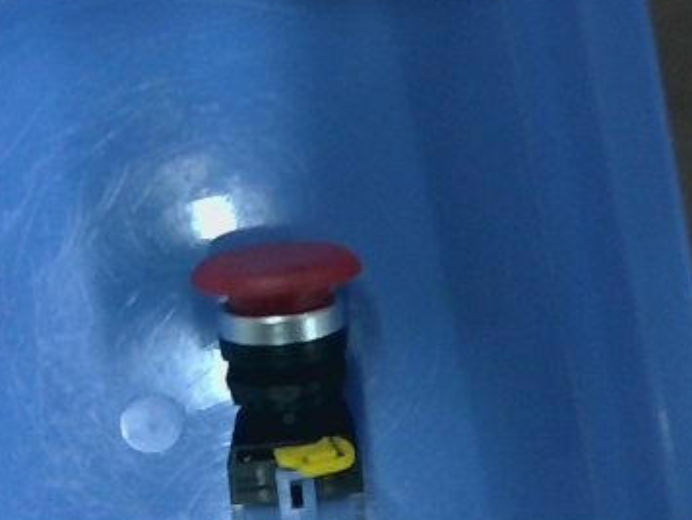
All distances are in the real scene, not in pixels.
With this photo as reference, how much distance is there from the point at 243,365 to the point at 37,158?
7.4 centimetres

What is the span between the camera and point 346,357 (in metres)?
0.215

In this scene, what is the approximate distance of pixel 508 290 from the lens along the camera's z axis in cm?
22.9

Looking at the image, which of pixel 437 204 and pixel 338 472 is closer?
pixel 338 472

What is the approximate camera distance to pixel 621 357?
0.215 metres

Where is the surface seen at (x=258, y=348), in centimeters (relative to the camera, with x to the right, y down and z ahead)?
(-2.0, 2.0, 20.2)

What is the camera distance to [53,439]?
9.12 inches

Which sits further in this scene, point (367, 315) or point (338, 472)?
point (367, 315)

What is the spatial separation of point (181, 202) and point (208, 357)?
4.0cm

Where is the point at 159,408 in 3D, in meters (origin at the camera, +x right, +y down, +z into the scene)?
(-0.048, 0.038, 0.231)

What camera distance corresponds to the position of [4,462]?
0.232 meters

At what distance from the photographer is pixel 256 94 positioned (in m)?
0.219

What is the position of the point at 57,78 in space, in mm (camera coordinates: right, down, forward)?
(-70, -44, 217)

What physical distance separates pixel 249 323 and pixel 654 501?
4.16 inches

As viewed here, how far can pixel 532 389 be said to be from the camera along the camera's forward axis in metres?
0.234

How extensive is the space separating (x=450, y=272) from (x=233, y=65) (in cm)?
7.5

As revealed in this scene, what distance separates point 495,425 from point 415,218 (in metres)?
0.058

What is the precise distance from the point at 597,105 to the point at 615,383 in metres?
0.069

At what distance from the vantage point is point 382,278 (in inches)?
8.98

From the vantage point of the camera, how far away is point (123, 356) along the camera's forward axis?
0.751 ft
